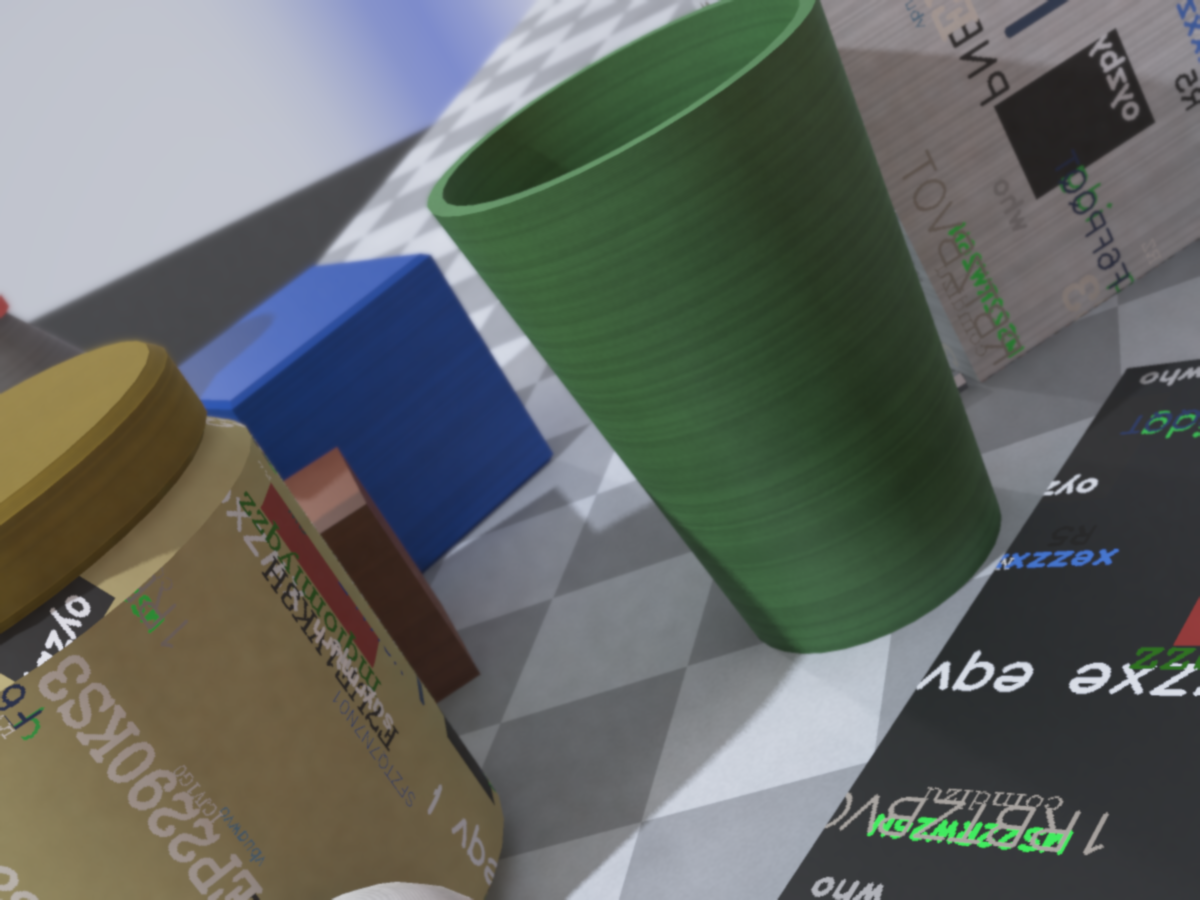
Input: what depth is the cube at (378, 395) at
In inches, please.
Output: approx. 16.3 inches
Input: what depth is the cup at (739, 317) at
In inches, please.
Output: approx. 10.6 inches
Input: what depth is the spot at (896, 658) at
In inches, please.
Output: approx. 11.5 inches
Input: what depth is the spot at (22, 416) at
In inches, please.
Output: approx. 11.0 inches
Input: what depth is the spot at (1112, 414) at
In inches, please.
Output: approx. 12.0 inches
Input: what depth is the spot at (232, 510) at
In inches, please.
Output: approx. 10.2 inches
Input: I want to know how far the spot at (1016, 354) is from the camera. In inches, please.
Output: approx. 14.2 inches
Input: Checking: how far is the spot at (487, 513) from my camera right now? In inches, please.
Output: approx. 17.1 inches
